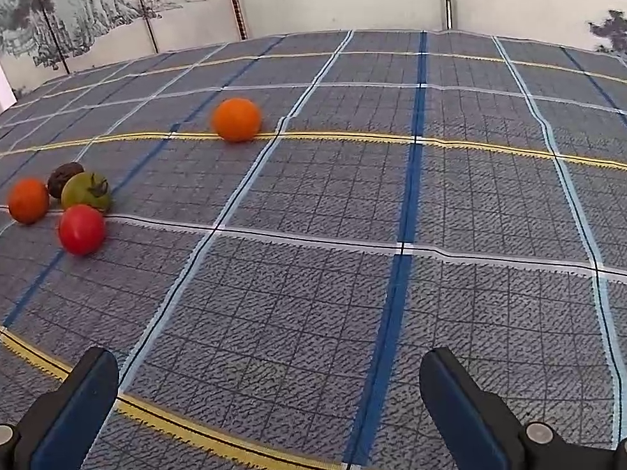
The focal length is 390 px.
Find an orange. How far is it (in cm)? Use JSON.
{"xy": [237, 117], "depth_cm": 27.9}
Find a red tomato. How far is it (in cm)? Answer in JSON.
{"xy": [81, 224], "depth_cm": 21.6}
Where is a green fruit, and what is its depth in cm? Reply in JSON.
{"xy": [85, 189], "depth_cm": 23.9}
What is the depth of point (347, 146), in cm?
26.1
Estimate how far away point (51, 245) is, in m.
0.25
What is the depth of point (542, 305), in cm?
13.8
